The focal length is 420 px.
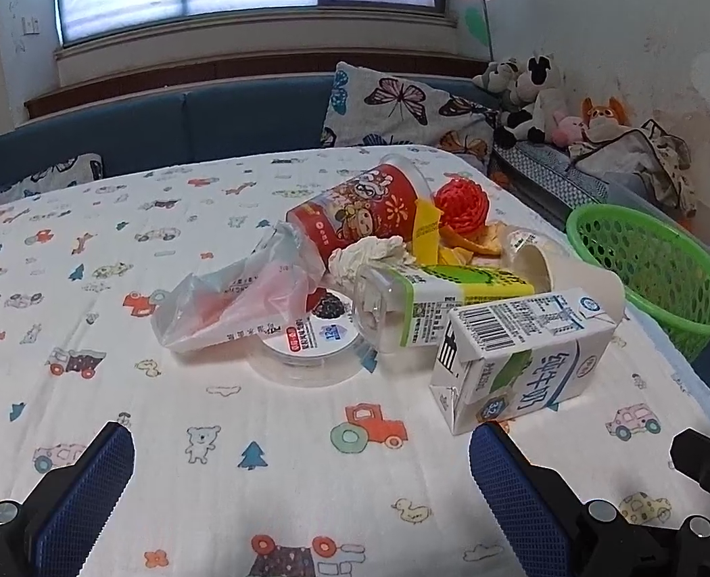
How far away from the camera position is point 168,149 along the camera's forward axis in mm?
1248

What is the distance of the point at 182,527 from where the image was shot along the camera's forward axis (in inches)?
6.75

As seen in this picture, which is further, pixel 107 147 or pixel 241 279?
pixel 107 147

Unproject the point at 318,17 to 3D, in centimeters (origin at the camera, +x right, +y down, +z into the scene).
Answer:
(-13.5, -133.7, 174.1)

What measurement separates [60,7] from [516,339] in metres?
2.446

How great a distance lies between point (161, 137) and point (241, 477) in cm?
132.9

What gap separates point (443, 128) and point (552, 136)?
382 mm

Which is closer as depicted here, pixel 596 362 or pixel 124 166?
pixel 596 362

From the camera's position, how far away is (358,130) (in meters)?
1.264

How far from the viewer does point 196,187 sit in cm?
53.4

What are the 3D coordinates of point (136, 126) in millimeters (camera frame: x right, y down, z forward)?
(-714, -562, 1190)

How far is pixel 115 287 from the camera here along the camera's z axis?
0.339m

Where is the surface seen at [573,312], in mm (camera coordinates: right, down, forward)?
(136, 13, 233)

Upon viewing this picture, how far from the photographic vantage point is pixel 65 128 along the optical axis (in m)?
1.111

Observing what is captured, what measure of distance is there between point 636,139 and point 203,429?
1.260m

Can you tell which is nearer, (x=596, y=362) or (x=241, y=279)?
(x=596, y=362)

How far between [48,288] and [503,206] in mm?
540

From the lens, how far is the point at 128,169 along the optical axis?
4.048 feet

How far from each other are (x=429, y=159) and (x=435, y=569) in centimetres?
60.6

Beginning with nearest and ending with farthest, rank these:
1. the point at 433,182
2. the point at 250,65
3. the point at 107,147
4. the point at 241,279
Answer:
the point at 241,279 → the point at 433,182 → the point at 107,147 → the point at 250,65

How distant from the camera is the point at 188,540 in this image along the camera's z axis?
6.54 inches

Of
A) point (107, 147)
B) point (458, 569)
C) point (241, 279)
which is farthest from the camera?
point (107, 147)

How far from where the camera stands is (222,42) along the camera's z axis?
1.686 metres
